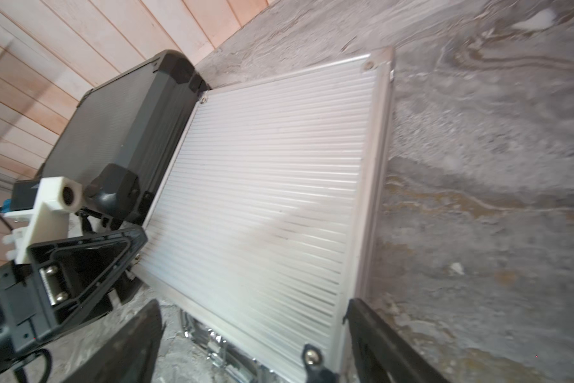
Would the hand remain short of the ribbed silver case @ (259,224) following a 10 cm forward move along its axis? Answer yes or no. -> No.
